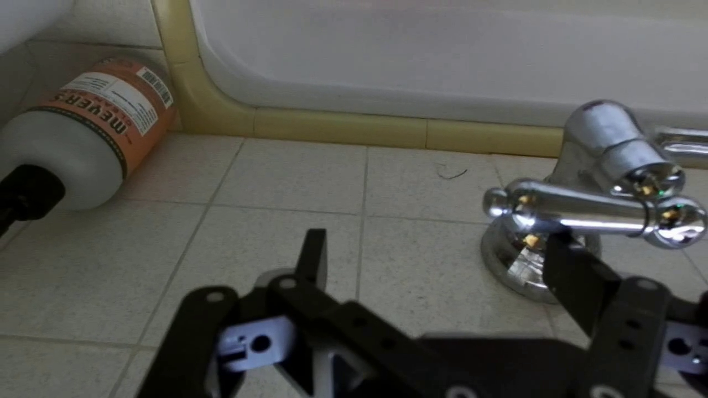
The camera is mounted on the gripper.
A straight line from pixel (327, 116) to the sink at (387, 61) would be 0.077 meters long.
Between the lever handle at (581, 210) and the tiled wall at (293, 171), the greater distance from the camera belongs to the tiled wall.
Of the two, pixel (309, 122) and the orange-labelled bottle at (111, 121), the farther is pixel (309, 122).
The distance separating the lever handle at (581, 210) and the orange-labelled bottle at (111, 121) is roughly 0.264 meters.
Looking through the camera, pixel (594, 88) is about 0.365 meters away.
